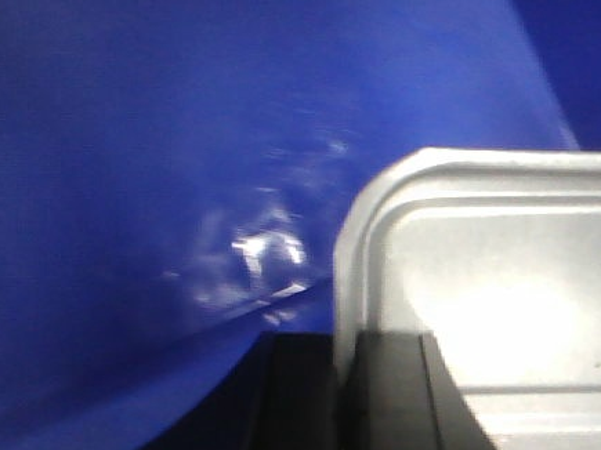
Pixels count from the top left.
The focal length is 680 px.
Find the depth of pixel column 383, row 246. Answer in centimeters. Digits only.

12.7

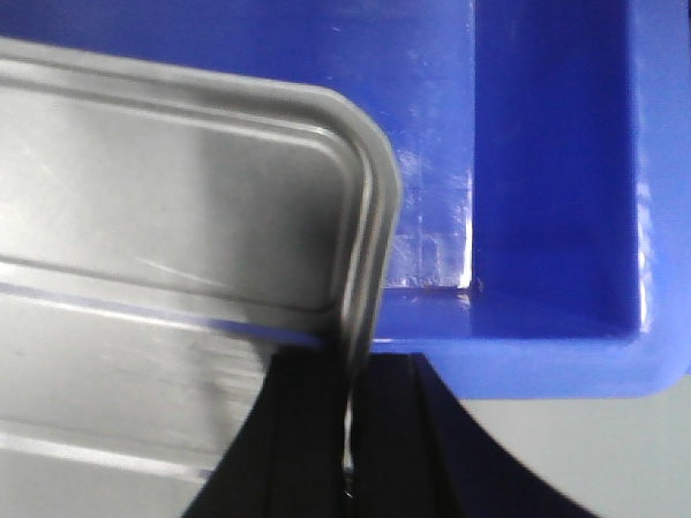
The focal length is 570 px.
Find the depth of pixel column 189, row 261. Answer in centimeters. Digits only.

11.9

